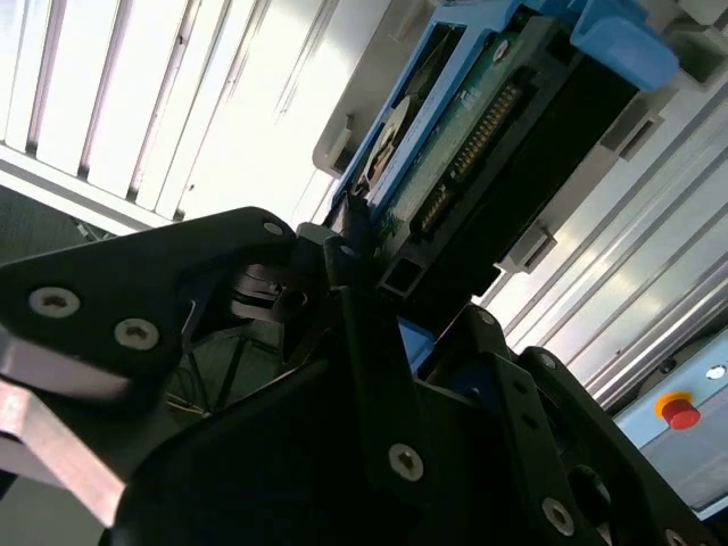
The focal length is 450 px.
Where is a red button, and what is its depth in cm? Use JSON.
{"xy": [680, 415], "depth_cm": 41.9}
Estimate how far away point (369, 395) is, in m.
0.072
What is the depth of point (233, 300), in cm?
10.5
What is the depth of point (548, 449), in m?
0.081
